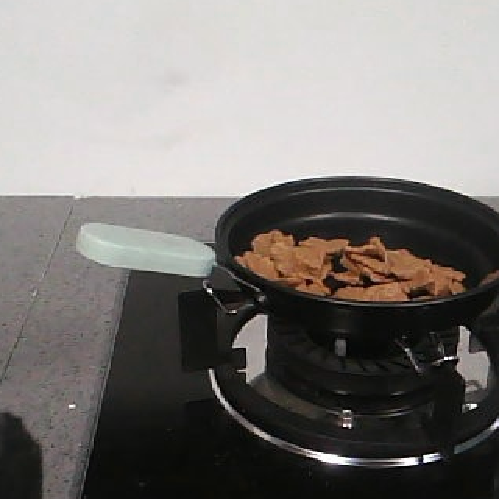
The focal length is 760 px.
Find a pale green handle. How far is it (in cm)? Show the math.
Location: (117, 247)
Edge pixels: (76, 239), (213, 262)
Size in the image = √((213 - 76)² + (262 - 239)²) = 139 px
Real size ≈ 6.2 cm
Depth = focal length × real size / size in the image = 760 × 6.2 / 139 = 33.9 cm
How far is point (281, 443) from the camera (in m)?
0.389
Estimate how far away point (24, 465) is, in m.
0.097
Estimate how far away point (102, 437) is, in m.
0.399
